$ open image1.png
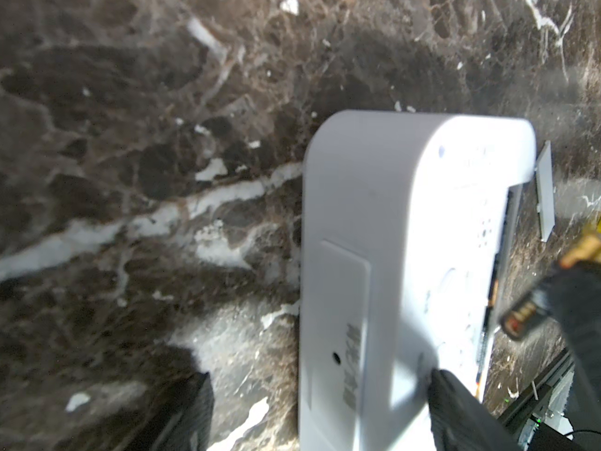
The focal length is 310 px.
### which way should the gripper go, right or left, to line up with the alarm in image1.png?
right

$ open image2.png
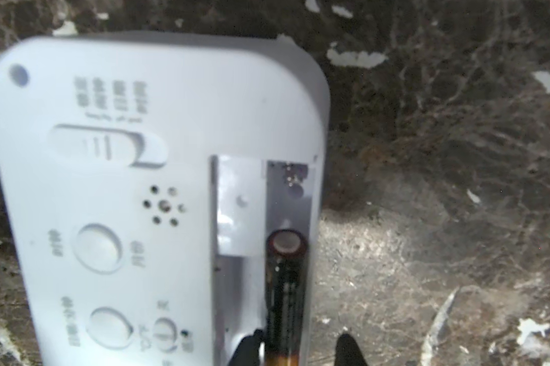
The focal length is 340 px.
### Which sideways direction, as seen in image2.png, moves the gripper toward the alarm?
left

